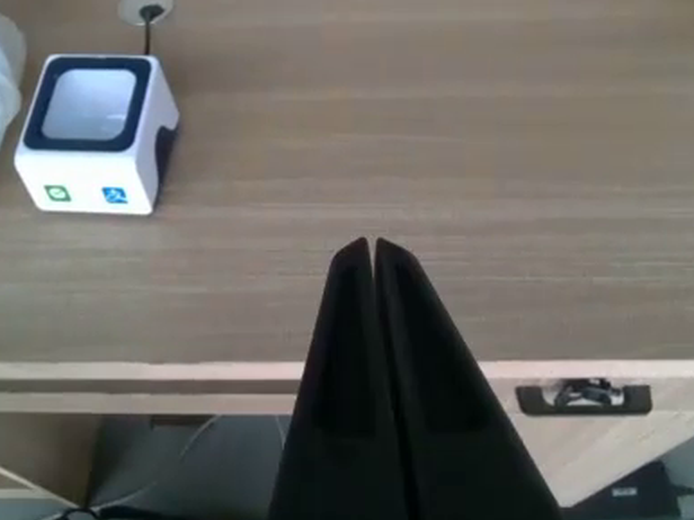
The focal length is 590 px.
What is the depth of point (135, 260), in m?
0.41
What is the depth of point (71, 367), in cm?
37.1
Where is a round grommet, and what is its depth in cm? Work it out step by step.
Location: (139, 0)
Edges: (119, 7), (171, 7)
Span in the image = 171 - 119 = 52 px
Real span ≈ 5.0 cm
Depth = focal length * real span / span in the image = 590 * 5.0 / 52 = 56.7 cm
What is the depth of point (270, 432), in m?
1.03
